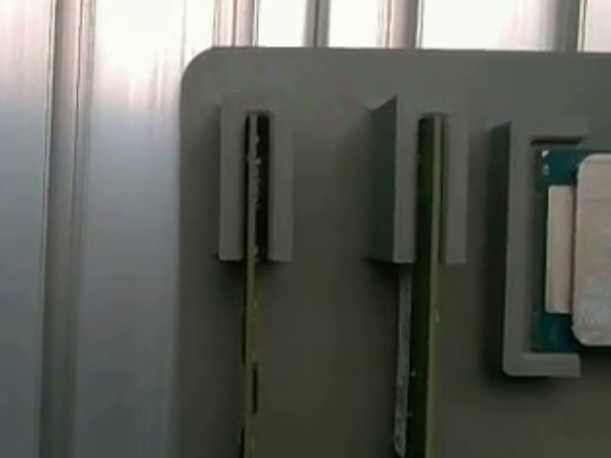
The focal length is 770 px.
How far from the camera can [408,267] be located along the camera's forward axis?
17.6 cm

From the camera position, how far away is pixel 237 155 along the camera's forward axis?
0.160m

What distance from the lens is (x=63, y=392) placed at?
0.183 metres

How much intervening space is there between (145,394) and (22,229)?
1.98 inches

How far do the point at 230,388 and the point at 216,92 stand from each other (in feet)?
0.230

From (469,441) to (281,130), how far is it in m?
0.088

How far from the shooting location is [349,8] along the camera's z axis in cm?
19.2

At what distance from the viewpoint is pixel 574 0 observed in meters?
0.200

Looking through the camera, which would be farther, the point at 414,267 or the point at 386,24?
the point at 386,24

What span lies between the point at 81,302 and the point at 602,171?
0.122 m

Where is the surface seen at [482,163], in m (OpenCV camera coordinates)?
(0.041, -0.015, 0.187)

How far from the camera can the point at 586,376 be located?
0.627ft

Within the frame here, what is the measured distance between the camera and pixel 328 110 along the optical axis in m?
0.184

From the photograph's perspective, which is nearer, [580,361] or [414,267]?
[414,267]

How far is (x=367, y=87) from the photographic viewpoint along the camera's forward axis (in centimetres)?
18.6

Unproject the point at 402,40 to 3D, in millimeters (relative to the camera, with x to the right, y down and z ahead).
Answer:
(23, -46, 194)

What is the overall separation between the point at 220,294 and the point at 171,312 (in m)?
0.013

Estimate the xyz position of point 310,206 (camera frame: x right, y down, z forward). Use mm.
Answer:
(1, -5, 183)

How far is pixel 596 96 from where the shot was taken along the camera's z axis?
0.193 m

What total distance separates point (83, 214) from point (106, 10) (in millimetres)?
50
